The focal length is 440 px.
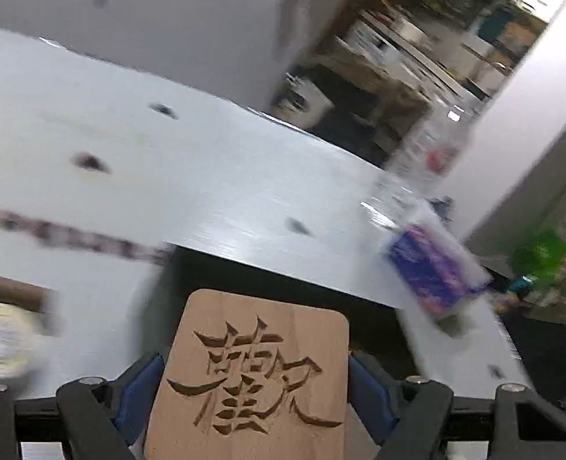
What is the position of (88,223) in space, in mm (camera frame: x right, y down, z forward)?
(-152, -6, 319)

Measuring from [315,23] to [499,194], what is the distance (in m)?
1.076

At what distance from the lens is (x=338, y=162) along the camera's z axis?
68.8cm

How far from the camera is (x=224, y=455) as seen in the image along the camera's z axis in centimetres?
10.7

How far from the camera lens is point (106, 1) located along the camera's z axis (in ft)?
3.092

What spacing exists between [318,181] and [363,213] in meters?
0.077

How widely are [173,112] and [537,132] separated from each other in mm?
1615

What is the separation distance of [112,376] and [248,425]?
0.159 meters

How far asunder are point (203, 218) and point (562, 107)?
5.597 ft

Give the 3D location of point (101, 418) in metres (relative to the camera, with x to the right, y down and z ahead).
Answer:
(-0.037, 0.038, 0.078)

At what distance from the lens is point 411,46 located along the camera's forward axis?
2426mm

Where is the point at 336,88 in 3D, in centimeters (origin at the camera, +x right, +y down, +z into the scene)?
(15.5, -40.0, 118.5)

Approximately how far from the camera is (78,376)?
0.744ft

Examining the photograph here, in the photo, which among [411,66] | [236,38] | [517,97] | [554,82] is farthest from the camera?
[411,66]

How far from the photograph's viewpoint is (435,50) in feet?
9.328

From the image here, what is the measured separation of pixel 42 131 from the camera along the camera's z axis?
365 millimetres

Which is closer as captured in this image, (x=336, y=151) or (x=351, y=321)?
(x=351, y=321)

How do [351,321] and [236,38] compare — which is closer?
[351,321]

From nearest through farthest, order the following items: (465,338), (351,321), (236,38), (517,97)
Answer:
(351,321) → (465,338) → (236,38) → (517,97)

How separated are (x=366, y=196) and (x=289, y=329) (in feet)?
1.734

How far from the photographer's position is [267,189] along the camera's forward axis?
505 mm

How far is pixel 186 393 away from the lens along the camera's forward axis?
0.121 meters

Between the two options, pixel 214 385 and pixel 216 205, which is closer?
pixel 214 385
